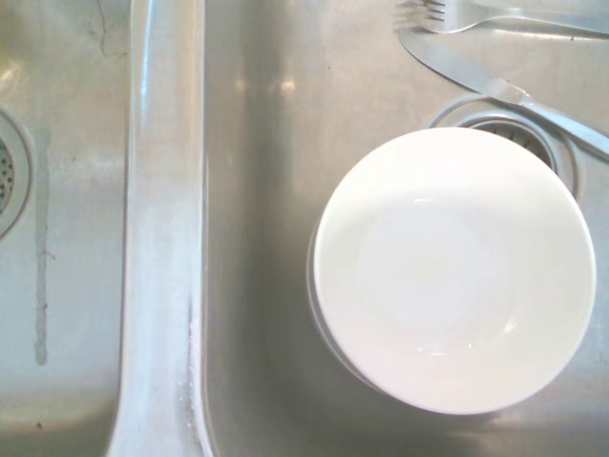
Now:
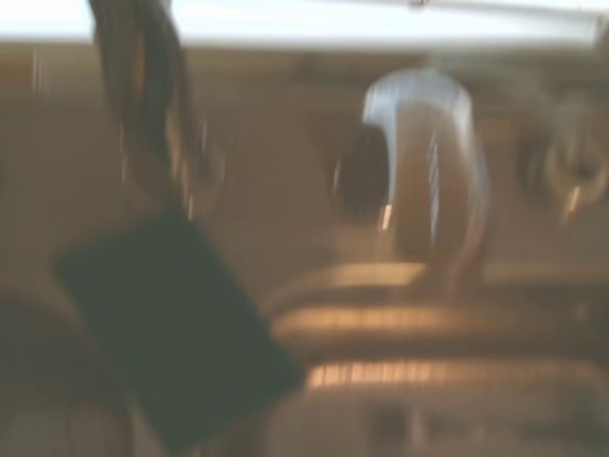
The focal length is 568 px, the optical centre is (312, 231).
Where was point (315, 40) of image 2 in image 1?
out of view
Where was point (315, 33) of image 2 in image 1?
out of view
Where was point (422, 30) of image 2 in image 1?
out of view
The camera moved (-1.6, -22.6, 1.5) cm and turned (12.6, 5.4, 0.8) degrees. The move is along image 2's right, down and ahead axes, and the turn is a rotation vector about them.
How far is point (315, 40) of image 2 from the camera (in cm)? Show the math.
Same point in image 1: out of view, so can't triangulate
Depth ≈ 44.1 cm
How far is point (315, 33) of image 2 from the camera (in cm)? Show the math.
Same point in image 1: out of view, so can't triangulate
Depth ≈ 44.1 cm
